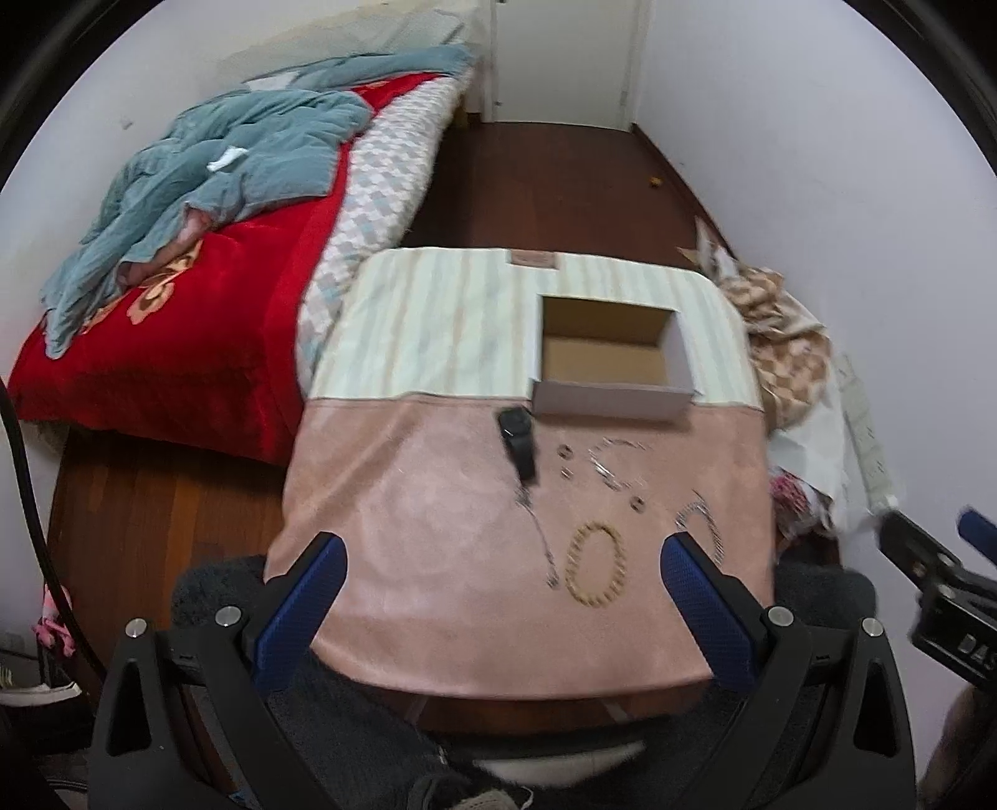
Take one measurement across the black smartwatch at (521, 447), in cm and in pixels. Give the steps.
Actual span ~ 7.8 cm
Opposite edges: (511, 408), (530, 481)
Span in the image = sqrt((530 - 511)**2 + (481 - 408)**2) = 75 px
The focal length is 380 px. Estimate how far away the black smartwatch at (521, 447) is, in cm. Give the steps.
Depth = focal length * actual span / span in the image = 380 * 7.8 / 75 = 39.5 cm
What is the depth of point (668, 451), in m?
0.417
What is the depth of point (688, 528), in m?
0.376
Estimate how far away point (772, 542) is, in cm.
36.3
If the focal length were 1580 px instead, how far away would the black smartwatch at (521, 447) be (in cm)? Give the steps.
Depth = focal length * actual span / span in the image = 1580 * 7.8 / 75 = 164.3 cm
